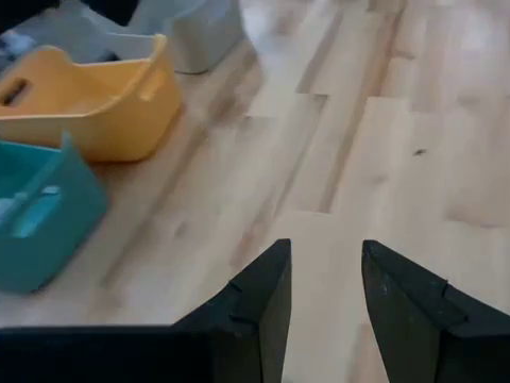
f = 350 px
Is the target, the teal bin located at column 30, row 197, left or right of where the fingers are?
left
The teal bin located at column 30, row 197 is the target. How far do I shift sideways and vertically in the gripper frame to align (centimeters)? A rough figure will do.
left: 21 centimeters; down: 4 centimeters
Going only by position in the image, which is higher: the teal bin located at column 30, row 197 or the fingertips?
the teal bin located at column 30, row 197
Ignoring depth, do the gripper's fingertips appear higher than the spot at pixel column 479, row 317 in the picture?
yes
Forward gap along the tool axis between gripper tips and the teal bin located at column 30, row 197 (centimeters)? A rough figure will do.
~15 centimeters
